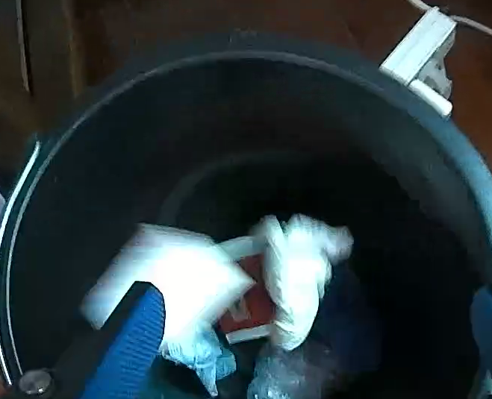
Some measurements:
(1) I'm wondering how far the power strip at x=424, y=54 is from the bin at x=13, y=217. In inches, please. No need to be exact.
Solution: 15 in.
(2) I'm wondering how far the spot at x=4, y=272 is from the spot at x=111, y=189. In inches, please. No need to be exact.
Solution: 3 in.
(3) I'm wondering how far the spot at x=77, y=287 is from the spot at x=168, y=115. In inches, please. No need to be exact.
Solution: 5 in.
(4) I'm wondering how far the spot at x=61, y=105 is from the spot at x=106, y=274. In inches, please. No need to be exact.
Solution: 8 in.
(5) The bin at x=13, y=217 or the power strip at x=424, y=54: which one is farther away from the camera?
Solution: The power strip.
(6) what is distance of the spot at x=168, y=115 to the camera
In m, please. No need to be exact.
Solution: 0.26 m.
